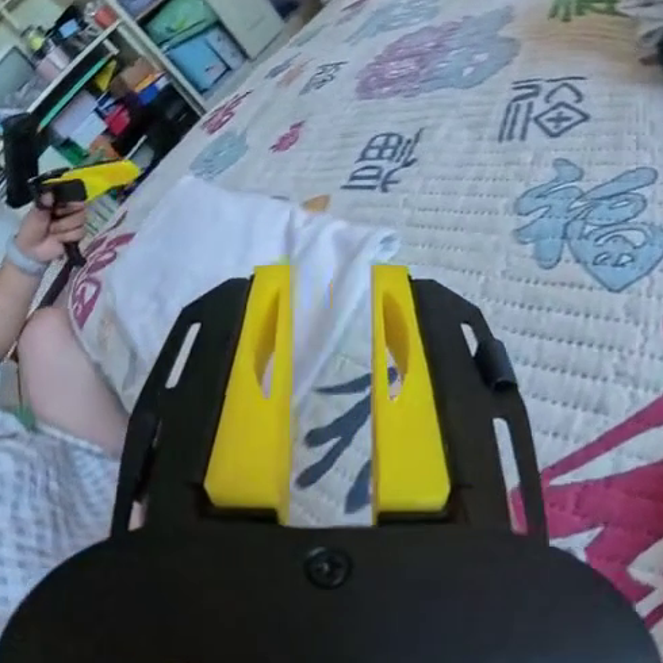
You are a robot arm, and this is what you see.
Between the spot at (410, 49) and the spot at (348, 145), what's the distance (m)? Roughly 0.162m.
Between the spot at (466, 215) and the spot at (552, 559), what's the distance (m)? Roughly 0.199m.
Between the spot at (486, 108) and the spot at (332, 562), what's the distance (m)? Roughly 0.298m.
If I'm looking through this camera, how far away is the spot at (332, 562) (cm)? Somewhere near 5.2cm.
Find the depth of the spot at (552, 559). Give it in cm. I'd say 4.8cm.
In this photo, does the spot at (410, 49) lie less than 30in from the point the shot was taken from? Yes
